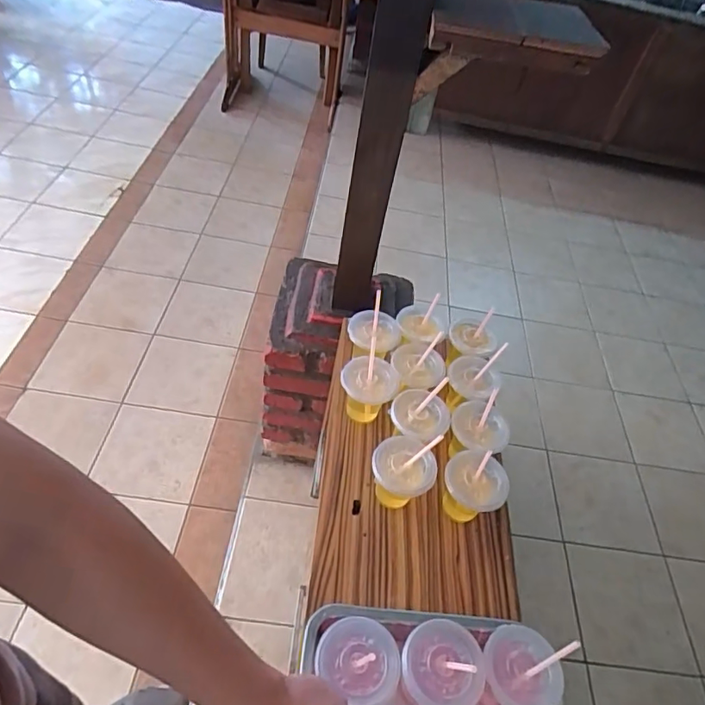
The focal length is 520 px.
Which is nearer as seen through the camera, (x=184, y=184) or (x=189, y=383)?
(x=189, y=383)

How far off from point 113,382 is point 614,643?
63.35 inches

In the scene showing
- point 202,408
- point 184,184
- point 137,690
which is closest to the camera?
point 137,690

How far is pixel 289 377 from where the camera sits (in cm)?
118.6

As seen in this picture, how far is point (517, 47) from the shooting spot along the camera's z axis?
0.704 meters

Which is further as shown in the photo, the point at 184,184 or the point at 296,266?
the point at 184,184

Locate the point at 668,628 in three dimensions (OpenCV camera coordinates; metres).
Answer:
(0.801, 0.701, 1.280)

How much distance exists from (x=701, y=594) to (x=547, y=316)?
1041mm

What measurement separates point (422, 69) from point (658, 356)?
65.53 inches

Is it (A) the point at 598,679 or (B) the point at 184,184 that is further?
(B) the point at 184,184

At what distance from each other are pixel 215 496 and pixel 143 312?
2.552 feet

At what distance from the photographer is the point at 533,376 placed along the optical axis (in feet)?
5.896

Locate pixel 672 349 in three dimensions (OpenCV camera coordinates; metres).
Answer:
(1.263, -0.011, 2.009)

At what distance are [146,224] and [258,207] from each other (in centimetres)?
48.4

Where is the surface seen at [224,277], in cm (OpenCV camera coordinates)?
(-50.2, -29.2, 204.4)

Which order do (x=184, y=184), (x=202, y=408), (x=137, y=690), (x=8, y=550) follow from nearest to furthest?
(x=8, y=550), (x=137, y=690), (x=202, y=408), (x=184, y=184)

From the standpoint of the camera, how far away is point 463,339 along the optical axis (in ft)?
2.999

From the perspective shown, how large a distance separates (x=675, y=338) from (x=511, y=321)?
716 mm

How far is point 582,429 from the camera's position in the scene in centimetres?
166.8

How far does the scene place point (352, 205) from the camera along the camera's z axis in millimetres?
1007

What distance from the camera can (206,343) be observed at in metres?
1.836

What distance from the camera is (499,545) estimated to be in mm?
759

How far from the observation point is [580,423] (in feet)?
5.525
